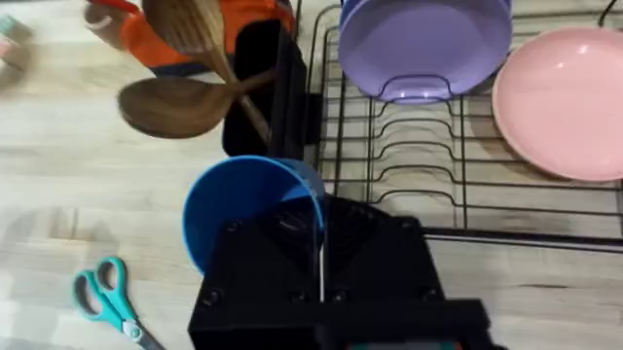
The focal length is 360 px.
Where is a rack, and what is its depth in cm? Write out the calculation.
Pixel: (421, 160)
Edges: (427, 228), (490, 89)
Size in the image = sqrt((490 - 427)**2 + (228 - 89)**2) = 153 px
True size ~ 19.2 cm
Distance from the camera = focal length * true size / size in the image = 360 * 19.2 / 153 = 45.2 cm
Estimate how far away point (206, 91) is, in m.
0.322
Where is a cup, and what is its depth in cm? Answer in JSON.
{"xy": [104, 18], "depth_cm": 52.5}
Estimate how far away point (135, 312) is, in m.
0.464
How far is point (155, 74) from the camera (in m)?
0.529
